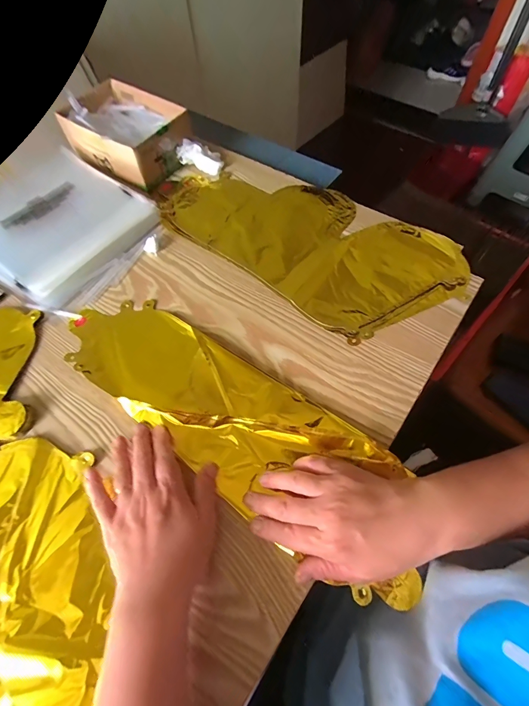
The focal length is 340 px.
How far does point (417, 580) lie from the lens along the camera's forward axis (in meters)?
0.289

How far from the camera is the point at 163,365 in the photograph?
0.404 m

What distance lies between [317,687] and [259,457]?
22.7cm

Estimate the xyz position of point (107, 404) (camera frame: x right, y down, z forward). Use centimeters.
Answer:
(-17.5, 5.7, 38.0)

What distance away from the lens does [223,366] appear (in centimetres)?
38.9

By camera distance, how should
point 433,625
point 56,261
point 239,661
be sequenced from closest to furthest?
1. point 433,625
2. point 239,661
3. point 56,261

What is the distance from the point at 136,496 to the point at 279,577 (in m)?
0.143

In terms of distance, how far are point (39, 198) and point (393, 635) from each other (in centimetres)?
70.1

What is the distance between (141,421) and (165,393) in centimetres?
3.8

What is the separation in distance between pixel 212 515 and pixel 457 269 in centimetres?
41.9

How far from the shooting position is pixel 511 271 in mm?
827

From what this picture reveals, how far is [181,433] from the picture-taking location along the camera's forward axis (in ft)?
1.170

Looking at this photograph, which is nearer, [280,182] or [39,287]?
[39,287]

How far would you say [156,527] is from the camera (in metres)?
0.277

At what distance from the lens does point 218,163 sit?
0.568 m

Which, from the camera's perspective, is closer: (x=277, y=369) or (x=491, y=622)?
(x=491, y=622)

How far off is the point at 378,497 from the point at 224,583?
0.503 ft

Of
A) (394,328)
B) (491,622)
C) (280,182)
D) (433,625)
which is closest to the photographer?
(491,622)

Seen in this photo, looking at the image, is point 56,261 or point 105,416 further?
point 56,261

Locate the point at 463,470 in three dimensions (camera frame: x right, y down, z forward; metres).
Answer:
(0.166, 0.098, 0.285)

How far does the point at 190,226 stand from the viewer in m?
0.511

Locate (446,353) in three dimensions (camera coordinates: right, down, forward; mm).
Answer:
(400, 1, 750)

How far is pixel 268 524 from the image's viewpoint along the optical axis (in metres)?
0.303
